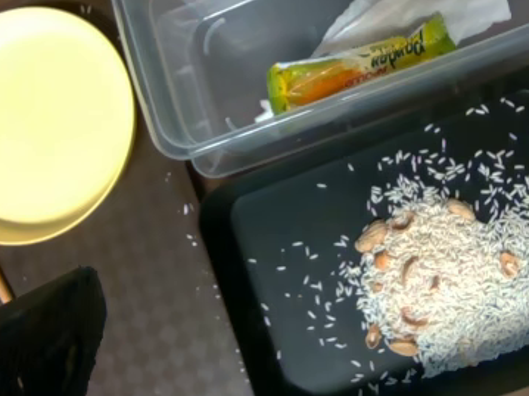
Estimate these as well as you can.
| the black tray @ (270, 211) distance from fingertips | 0.266 m |
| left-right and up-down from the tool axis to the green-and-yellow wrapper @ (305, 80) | 0.021 m left; 0.030 m down |
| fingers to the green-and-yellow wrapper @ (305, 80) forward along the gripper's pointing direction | 0.243 m |
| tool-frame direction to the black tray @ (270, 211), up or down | Down |
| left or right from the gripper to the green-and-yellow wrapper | Left |
